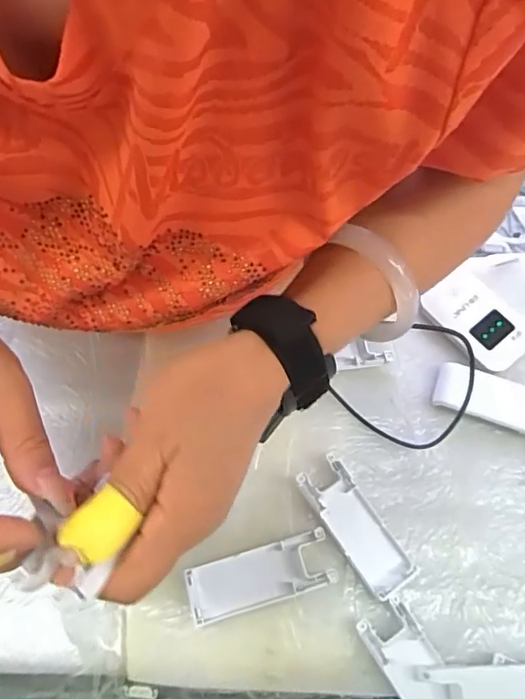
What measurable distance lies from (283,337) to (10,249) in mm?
131

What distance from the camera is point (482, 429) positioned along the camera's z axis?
44.6 cm

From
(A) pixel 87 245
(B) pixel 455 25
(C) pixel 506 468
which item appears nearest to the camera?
(B) pixel 455 25

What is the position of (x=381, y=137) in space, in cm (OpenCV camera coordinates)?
(4.2, -7.5, 18.7)

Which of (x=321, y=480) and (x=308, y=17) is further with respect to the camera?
(x=321, y=480)

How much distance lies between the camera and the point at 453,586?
397 millimetres

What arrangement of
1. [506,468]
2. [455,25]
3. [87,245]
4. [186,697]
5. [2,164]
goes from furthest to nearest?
1. [506,468]
2. [186,697]
3. [87,245]
4. [2,164]
5. [455,25]

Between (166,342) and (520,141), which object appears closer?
(520,141)

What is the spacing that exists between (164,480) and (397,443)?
0.27 metres

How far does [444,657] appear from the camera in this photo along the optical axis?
37.5 cm

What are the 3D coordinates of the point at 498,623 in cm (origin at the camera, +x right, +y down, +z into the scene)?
(17.3, 20.2, 38.9)

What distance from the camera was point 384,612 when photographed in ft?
1.26

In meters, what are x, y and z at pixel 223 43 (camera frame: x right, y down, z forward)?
(-0.013, -0.100, 0.172)

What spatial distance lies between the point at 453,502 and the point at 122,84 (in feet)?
1.23

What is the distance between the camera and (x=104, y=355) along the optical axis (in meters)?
0.47

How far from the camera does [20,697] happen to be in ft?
1.22

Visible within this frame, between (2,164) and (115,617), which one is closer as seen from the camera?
(2,164)

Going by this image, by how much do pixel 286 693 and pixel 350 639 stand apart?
0.06 m

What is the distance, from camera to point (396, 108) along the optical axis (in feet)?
0.57

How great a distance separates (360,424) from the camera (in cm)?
43.9

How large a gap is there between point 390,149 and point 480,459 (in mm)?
322

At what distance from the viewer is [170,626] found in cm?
38.1

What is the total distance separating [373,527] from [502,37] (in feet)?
1.11
